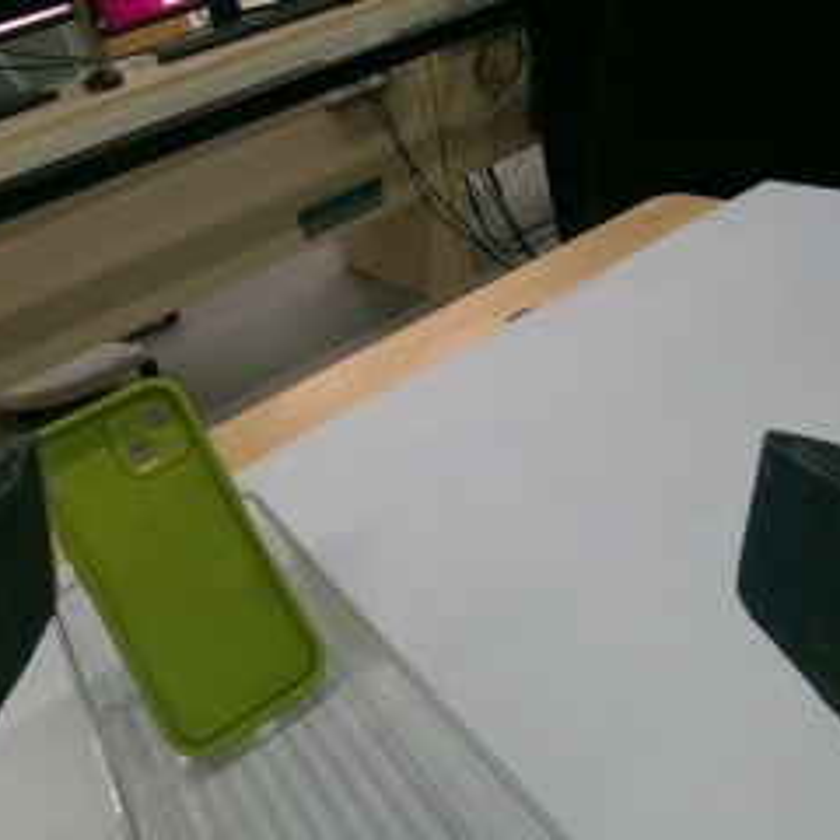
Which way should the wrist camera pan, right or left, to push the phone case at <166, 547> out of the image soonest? Right
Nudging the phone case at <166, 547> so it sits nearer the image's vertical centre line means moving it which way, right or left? Right
